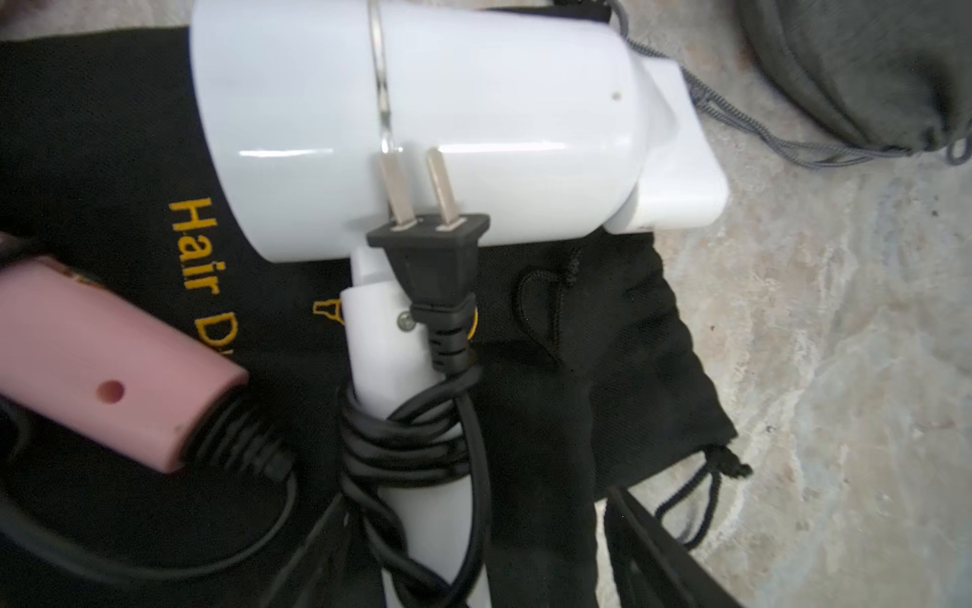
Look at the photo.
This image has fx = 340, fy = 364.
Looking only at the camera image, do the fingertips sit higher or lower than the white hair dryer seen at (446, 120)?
lower
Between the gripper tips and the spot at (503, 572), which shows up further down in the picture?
the spot at (503, 572)
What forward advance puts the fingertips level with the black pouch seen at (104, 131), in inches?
approx. 3.0 inches
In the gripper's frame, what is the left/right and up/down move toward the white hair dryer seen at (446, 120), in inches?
0.3 inches left / 3.5 inches up
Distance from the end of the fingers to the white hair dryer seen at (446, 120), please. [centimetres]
approx. 9.7 centimetres
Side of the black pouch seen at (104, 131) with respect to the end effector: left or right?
left
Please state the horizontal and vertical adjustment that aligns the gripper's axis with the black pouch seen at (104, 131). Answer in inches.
5.3 inches left / 3.4 inches up
